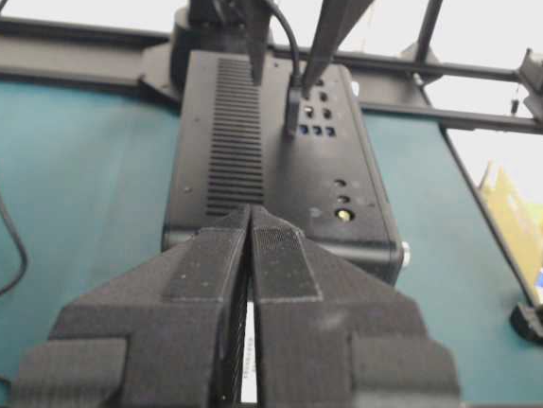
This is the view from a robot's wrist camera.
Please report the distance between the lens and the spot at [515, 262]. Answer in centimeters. approximately 60.1 cm
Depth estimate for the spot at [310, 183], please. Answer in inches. approximately 13.0 in
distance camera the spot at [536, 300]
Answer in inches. approximately 22.1 in
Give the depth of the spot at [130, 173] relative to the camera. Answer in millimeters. approximately 628 mm
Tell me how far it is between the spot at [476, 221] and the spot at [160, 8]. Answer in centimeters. approximately 101.4 cm
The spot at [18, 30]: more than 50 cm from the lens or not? yes
